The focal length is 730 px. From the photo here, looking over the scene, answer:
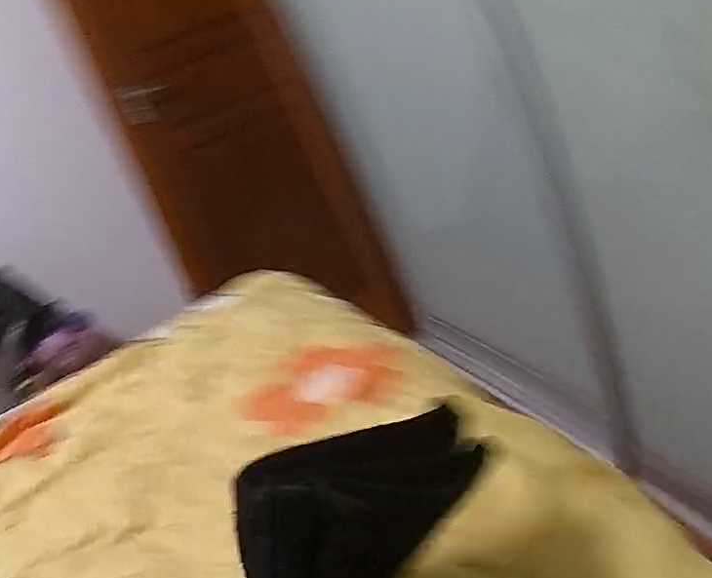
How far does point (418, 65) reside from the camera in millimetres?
971

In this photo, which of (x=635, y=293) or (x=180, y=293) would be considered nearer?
(x=635, y=293)

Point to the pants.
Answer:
[353, 506]

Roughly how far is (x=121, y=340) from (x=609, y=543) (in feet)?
8.052

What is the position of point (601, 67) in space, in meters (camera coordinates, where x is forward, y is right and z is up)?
(0.604, 0.216, 0.201)

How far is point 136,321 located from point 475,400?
2.354 meters

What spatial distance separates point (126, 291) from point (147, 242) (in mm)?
191

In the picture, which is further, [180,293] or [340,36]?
[180,293]

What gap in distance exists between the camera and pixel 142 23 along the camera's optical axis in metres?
2.391

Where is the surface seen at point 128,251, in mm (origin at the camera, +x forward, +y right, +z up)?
(2496, -792, 146)

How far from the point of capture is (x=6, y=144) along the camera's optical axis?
2314 millimetres

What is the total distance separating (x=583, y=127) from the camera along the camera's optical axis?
2.204 feet

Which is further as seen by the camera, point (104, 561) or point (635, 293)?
point (635, 293)

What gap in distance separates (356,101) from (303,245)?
4.467ft

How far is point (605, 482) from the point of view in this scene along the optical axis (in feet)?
0.791

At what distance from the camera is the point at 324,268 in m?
2.628

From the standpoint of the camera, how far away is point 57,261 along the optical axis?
240.7cm

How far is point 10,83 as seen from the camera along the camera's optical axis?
2.303m
